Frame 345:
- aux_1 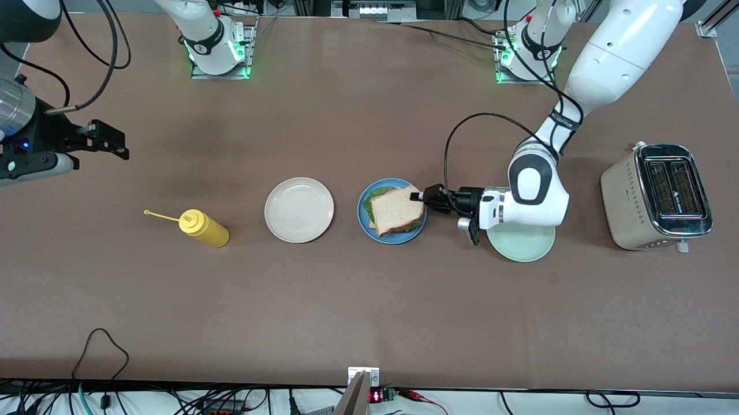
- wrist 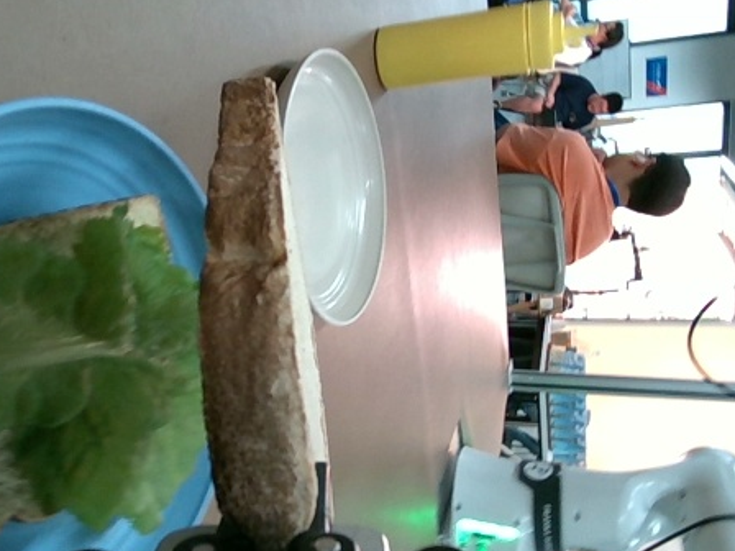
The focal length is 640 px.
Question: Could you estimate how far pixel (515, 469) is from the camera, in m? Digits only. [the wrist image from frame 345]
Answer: 0.921

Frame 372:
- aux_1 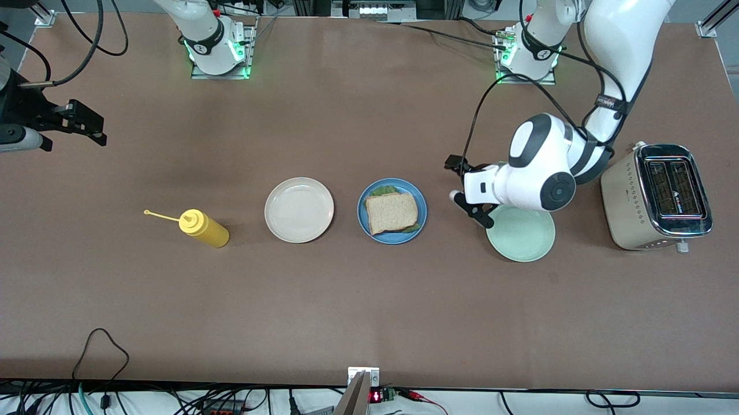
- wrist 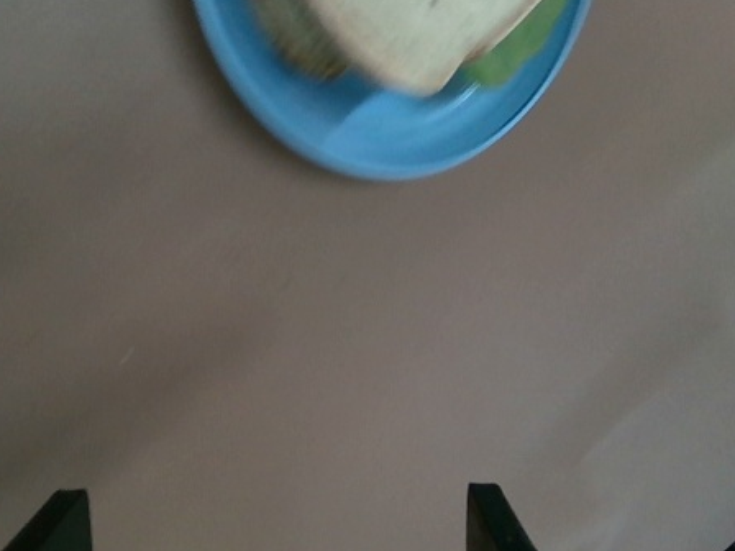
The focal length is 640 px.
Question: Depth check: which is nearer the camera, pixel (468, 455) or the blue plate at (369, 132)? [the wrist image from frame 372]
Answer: blue plate at (369, 132)

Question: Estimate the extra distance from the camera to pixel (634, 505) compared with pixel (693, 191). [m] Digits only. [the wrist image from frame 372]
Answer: 0.120

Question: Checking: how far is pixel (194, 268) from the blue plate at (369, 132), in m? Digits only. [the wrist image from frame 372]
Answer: 0.101

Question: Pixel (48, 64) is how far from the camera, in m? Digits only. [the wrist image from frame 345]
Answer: 0.242

